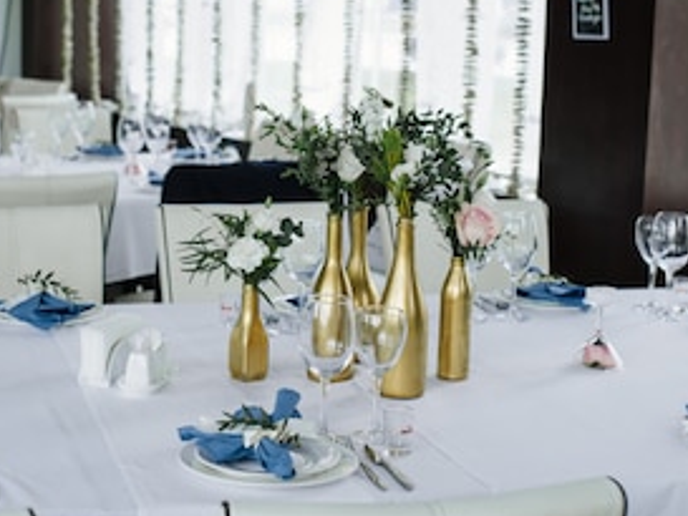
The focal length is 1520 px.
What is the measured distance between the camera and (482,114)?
7215mm

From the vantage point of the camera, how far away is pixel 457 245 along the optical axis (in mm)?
3007

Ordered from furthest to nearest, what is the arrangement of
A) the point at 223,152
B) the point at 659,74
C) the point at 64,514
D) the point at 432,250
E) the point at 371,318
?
the point at 223,152
the point at 659,74
the point at 432,250
the point at 371,318
the point at 64,514

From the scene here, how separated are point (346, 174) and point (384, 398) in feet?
1.43

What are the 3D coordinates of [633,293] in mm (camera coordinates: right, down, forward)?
(753, 92, 4020)

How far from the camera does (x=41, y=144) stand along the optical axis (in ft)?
24.0

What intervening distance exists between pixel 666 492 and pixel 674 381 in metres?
0.70

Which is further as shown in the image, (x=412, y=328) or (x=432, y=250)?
(x=432, y=250)

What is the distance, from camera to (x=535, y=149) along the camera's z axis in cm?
688

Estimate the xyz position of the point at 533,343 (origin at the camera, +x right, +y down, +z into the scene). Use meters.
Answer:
(0.42, 0.19, 3.42)

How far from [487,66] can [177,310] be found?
378cm

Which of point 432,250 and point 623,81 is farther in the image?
point 623,81

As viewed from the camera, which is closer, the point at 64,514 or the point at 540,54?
the point at 64,514

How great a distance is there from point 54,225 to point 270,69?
5133 mm

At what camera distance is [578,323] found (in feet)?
11.9

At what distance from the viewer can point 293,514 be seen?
1707mm

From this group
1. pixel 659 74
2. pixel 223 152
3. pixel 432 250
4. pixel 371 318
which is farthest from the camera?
pixel 223 152

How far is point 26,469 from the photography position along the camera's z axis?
2396 mm

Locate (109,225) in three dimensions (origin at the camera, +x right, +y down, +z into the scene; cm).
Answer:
(-82, -12, 530)

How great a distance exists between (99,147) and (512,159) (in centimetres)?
188

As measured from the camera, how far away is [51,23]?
12134 millimetres

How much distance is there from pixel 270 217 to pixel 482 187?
1.48 ft

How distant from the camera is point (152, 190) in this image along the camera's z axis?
5.82 metres
